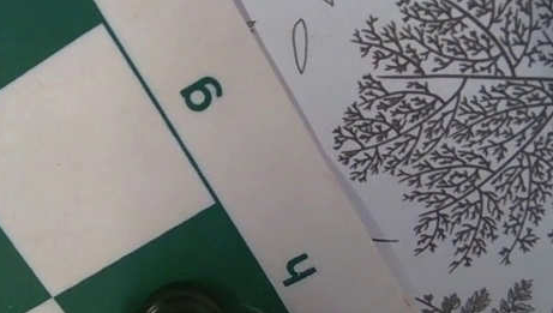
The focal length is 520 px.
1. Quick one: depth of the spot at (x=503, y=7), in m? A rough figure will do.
The depth is 0.10 meters.
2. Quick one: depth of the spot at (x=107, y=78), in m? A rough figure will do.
The depth is 0.09 meters.
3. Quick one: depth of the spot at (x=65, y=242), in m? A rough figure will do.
The depth is 0.09 meters.
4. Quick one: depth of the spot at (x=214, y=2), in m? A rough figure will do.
The depth is 0.09 meters.
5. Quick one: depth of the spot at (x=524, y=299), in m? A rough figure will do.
The depth is 0.11 meters.
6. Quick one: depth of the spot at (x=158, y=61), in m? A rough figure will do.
The depth is 0.09 meters.
